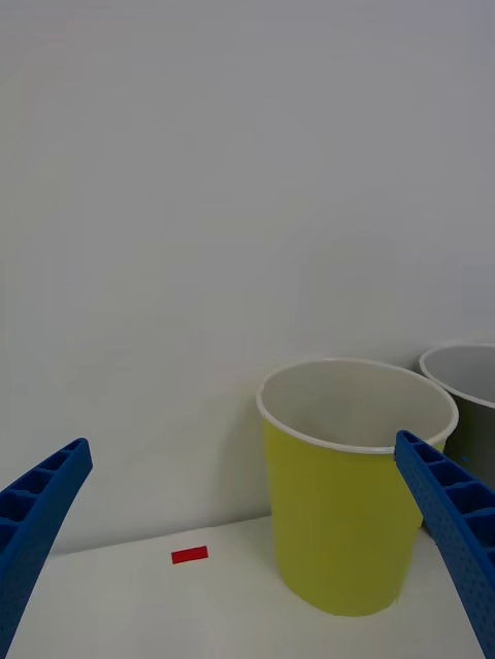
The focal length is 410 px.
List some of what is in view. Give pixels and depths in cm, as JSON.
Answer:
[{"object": "light green bin", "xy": [345, 494], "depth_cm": 37.4}]

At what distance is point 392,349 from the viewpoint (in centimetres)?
55.4

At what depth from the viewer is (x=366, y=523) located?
0.39 metres

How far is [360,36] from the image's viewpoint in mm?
426

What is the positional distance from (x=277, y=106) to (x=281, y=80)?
2.5 cm

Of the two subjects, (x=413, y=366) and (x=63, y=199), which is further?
(x=413, y=366)

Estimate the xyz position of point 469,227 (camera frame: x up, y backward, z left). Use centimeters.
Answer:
(13.7, -52.5, -29.2)

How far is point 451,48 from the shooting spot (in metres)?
0.45

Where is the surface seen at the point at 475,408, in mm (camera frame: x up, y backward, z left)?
(-82, -432, -246)

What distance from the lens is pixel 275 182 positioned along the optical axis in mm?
448

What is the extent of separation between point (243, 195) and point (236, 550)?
443mm

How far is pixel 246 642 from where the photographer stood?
41.5 centimetres

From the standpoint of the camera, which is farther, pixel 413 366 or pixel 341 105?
pixel 413 366

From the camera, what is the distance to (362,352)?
544 mm

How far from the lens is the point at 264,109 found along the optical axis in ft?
1.39

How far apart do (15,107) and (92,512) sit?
1.528 ft

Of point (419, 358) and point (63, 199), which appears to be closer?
point (63, 199)

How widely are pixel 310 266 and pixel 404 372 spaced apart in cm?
17.5
